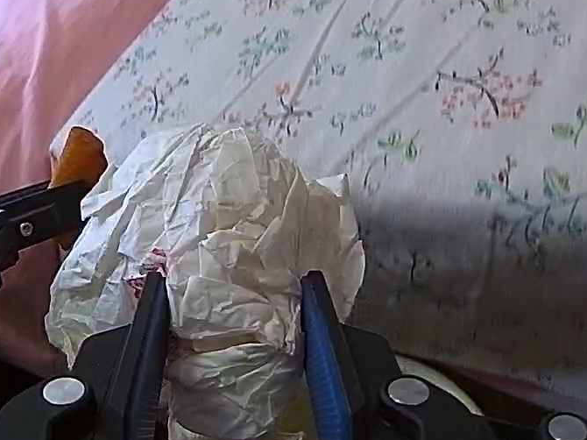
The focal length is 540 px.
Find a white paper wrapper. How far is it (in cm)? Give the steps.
Location: (205, 205)
Opposite edges: (168, 380), (263, 138)
Size in the image = sqrt((263 - 168)**2 + (380 - 138)**2) = 260 px
Actual size ~ 6.4 cm
Depth = focal length * actual size / size in the image = 540 * 6.4 / 260 = 13.3 cm
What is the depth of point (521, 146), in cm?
19.2
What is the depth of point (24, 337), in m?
0.39
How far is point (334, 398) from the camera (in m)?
0.08
